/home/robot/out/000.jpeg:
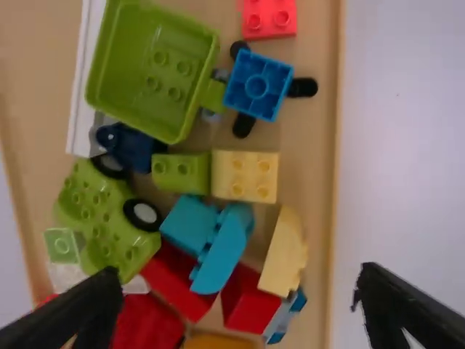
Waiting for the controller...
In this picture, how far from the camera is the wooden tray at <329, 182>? 186 millimetres
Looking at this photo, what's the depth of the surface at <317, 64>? 172 millimetres
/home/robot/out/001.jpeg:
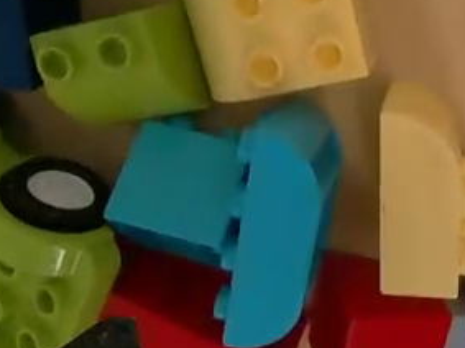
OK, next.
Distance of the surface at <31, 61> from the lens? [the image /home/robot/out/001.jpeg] 171 millimetres
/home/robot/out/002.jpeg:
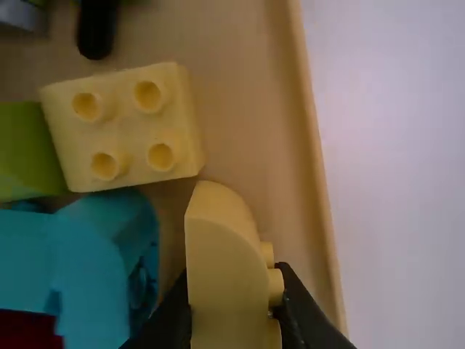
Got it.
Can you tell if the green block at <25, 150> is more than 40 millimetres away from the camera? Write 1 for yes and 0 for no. 1
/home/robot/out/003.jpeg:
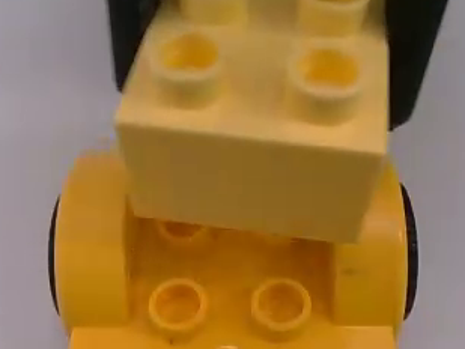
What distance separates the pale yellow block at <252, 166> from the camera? 73 millimetres
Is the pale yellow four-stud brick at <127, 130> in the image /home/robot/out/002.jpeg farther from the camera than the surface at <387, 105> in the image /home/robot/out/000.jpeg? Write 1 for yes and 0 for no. 0
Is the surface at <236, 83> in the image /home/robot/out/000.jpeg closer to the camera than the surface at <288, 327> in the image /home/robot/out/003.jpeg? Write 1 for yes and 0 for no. 0
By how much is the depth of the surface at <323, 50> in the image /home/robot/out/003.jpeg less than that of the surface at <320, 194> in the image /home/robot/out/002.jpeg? 29 millimetres
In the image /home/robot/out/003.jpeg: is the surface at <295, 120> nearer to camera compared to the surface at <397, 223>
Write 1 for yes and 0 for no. 1
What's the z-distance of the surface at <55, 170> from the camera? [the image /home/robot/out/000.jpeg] 240 millimetres
